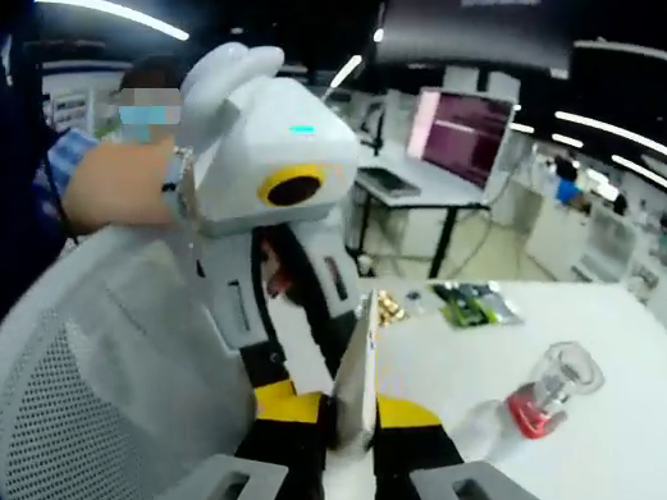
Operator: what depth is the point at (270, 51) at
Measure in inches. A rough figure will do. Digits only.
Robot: 4
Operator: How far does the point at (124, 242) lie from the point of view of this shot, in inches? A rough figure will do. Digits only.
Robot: 7
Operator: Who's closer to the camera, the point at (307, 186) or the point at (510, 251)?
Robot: point at (307, 186)
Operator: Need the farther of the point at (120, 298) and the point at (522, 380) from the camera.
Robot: point at (522, 380)
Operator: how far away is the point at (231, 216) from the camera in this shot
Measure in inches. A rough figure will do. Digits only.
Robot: 4
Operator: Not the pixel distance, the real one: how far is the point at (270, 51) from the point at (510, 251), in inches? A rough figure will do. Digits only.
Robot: 125
